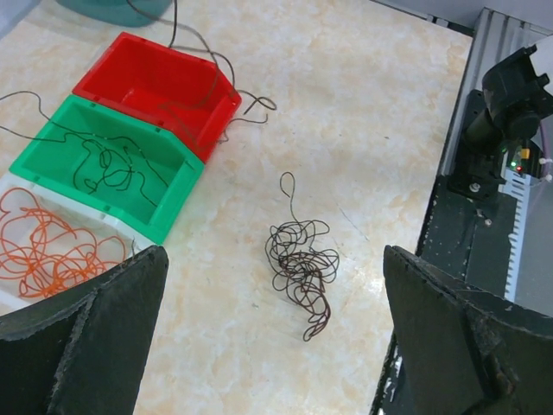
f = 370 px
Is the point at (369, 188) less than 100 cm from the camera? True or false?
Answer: true
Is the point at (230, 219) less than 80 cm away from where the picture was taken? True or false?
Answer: true
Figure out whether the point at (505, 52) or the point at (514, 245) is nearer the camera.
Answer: the point at (514, 245)
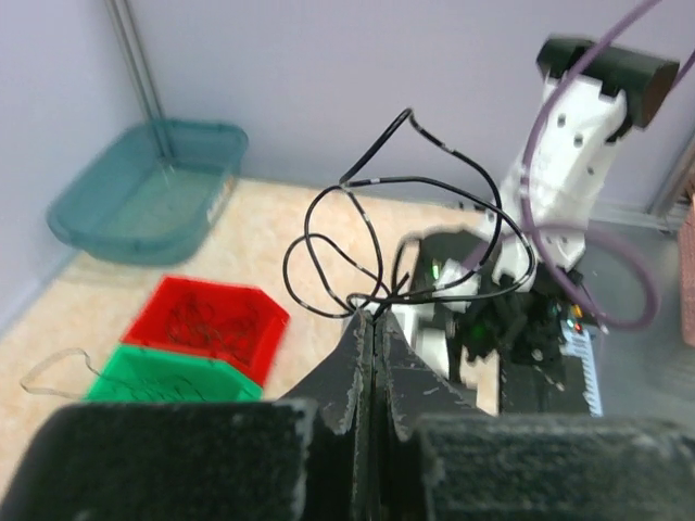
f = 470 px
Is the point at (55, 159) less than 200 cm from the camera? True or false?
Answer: true
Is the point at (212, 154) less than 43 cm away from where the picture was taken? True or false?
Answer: false
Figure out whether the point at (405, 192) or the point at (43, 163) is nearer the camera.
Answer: the point at (43, 163)
